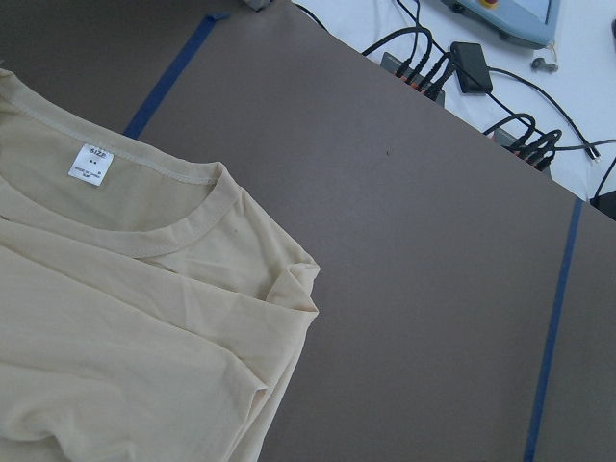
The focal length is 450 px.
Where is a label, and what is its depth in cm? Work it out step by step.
Position in the image: (92, 161)
Edges: (83, 180), (99, 148)
Span in the image = √((99 − 83)² + (180 − 148)²) = 36 px
Actual span ≈ 2.5 cm
Distance = focal length × actual span / span in the image = 450 × 2.5 / 36 = 31.2 cm
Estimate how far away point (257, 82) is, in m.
0.367
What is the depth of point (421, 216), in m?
0.392
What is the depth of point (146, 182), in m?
0.314
